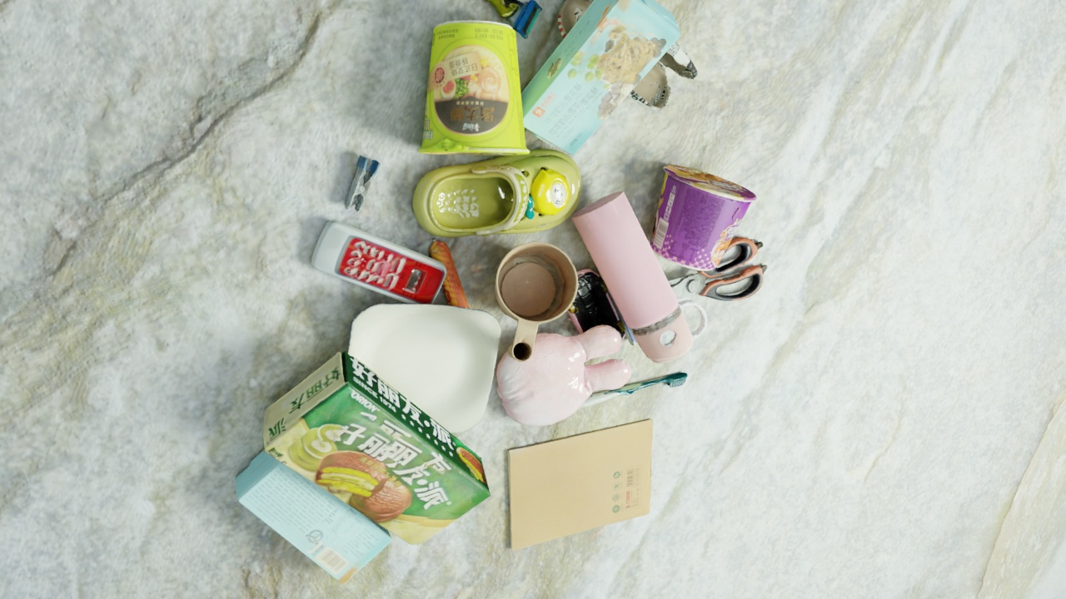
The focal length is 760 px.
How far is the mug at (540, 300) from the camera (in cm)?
82.3
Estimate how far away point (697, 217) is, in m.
0.848
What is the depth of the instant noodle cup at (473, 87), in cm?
75.4
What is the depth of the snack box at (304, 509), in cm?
84.6
